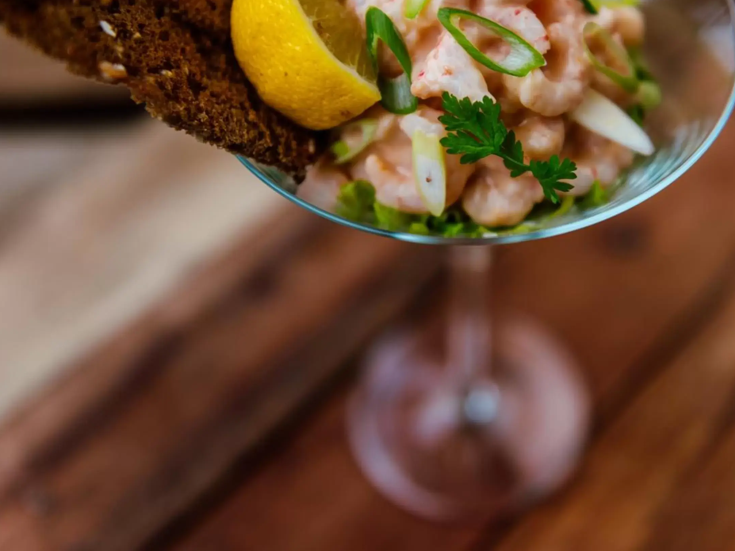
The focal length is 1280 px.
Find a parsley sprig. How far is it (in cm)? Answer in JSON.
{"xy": [500, 142], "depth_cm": 25.6}
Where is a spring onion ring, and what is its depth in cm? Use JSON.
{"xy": [515, 42], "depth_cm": 26.3}
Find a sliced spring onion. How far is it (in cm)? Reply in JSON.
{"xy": [400, 51], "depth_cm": 26.8}
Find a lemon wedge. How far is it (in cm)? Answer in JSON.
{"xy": [308, 16], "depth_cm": 26.2}
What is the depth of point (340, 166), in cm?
28.2
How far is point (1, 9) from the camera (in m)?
0.258
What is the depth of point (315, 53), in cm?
25.7
